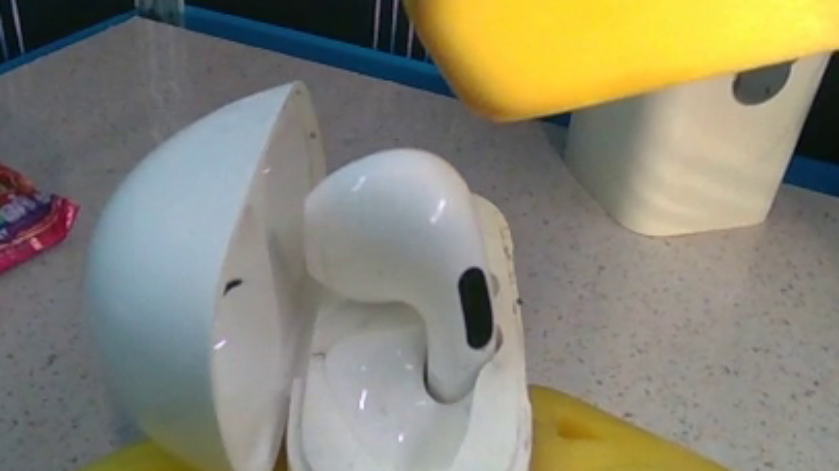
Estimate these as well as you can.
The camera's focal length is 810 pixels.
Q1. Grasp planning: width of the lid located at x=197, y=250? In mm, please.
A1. That'd be about 18 millimetres.

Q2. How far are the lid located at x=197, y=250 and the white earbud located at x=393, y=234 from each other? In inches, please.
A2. Around 0.6 inches, point to point.

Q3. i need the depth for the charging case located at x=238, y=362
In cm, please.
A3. It's about 6.0 centimetres away.

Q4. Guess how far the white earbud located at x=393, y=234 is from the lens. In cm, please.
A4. The depth is 6.7 centimetres.

